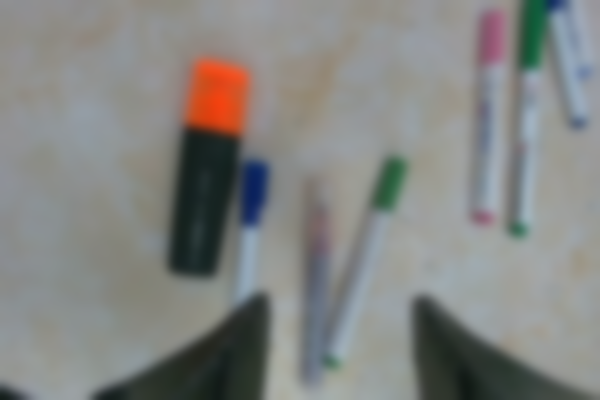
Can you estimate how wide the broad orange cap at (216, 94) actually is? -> 26 millimeters
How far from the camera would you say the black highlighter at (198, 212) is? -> 226 millimeters
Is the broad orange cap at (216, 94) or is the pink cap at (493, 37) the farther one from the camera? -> The pink cap
